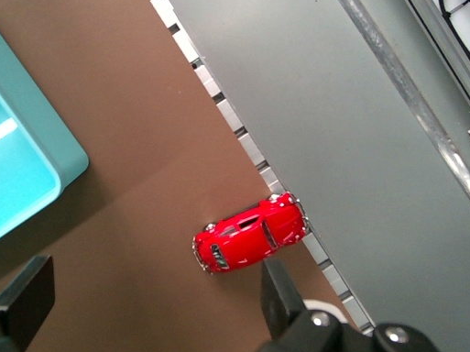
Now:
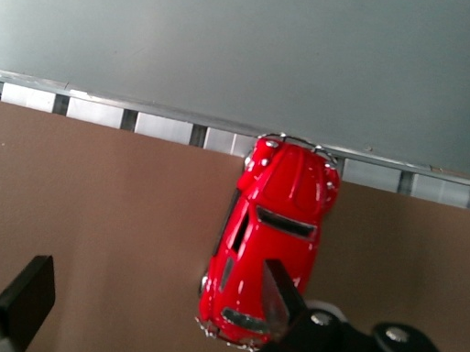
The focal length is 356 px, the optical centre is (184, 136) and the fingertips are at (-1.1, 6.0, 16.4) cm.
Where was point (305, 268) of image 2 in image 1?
[256, 258]
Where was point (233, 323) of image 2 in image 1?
[211, 252]
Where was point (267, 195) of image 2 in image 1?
[270, 218]
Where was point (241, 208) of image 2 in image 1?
[255, 212]
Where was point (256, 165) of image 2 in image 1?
[277, 203]
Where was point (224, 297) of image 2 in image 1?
[216, 239]
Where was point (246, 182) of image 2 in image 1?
[266, 205]
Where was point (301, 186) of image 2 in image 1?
[286, 227]
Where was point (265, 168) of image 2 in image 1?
[279, 207]
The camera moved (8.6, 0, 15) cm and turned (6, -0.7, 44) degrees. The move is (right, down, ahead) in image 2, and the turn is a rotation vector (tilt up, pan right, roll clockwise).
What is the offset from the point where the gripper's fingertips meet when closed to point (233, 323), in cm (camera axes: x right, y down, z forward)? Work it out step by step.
Match in image 1: (211, 252)
Lens distortion: small
With the camera's turn undone = (211, 252) rotated by (-6, 0.7, -44) degrees = (306, 236)
Parallax in y = 236 - 323 = -87 px
Pixels from centre = 236 - 136 = 100 px
Depth = (focal length · move down - pixels from centre · move ahead) / parallax = (356 · 0 - 100 · 15) / (-87) = (0 - 1500) / (-87) = -1500 / (-87) = 17.2 cm
Right of the camera = (x - centre x) · depth / focal length = (233 - 184) · 17.2 / 356 = 2.4 cm
Down from the camera = (y - centre y) · depth / focal length = (323 - 136) · 17.2 / 356 = 9.0 cm
Offset = (right, down, depth) - fingertips = (2.4, 9.0, 17.2) - (-1.1, 6.0, 16.4) = (3.5, 3.0, 0.8) cm
Between the fingers? no
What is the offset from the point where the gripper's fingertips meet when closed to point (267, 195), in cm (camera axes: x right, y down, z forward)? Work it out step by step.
Match in image 1: (270, 218)
Lens distortion: small
With the camera's turn undone = (270, 218) rotated by (-6, 0.7, -44) degrees = (323, 168)
Parallax in x = 323 - 267 = 56 px
Pixels from centre = 323 - 184 = 139 px
Depth = (focal length · move right - pixels from centre · move ahead) / parallax = (356 · 8.6 - 139 · 15) / 56 = (3061.6 - 2085) / 56 = 976.6 / 56 = 17.4 cm
Right of the camera = (x - centre x) · depth / focal length = (267 - 184) · 17.4 / 356 = 4.1 cm
Down from the camera = (y - centre y) · depth / focal length = (195 - 136) · 17.4 / 356 = 2.9 cm
Offset = (right, down, depth) - fingertips = (4.1, 2.9, 17.4) - (-1.1, 6.0, 16.4) = (5.2, -3.1, 1.0) cm
Between the fingers? no
